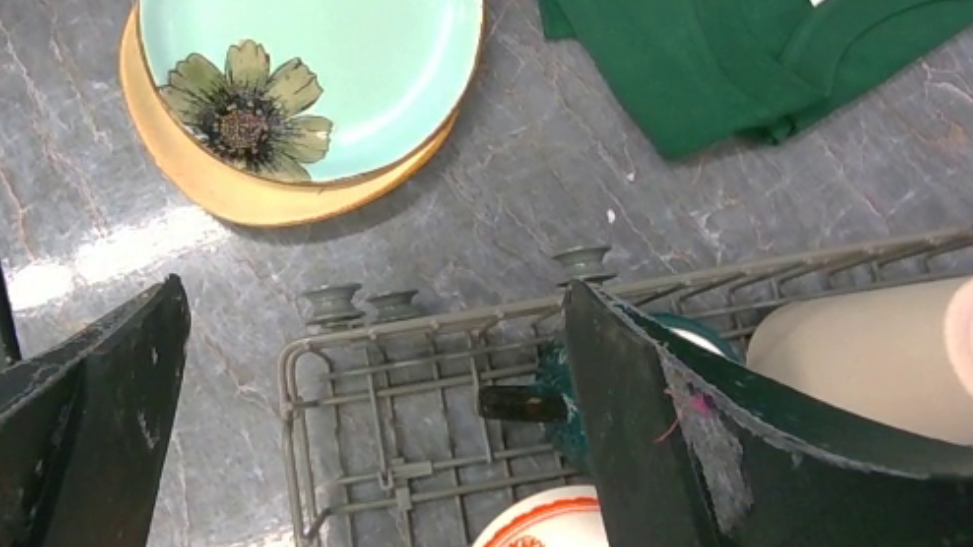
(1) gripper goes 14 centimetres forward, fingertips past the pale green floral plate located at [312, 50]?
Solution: No
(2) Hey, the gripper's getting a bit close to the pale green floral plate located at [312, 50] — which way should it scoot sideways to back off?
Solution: right
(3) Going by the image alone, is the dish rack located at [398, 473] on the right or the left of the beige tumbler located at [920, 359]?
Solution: left
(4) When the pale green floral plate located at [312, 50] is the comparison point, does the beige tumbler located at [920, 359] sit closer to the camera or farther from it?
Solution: closer
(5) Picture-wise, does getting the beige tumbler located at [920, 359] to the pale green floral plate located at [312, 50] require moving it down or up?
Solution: up
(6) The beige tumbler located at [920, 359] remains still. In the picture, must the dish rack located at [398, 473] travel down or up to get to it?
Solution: up
